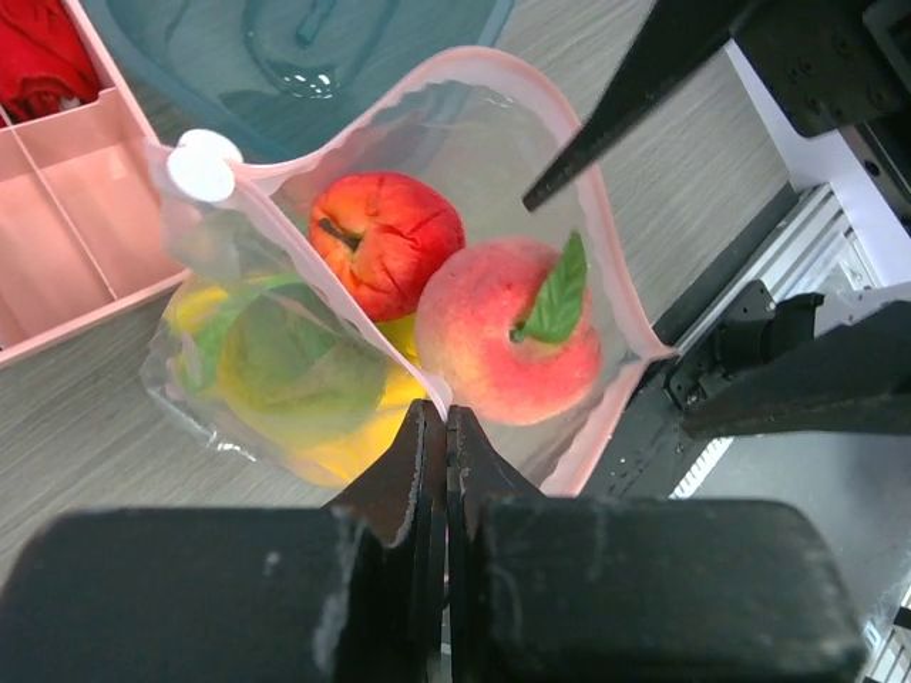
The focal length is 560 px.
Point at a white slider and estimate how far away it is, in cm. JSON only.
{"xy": [201, 171], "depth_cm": 13.6}
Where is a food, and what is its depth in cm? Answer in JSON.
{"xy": [504, 330], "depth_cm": 19.5}
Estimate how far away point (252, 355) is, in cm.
22.0
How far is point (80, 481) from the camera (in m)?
0.368
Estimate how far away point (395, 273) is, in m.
0.219
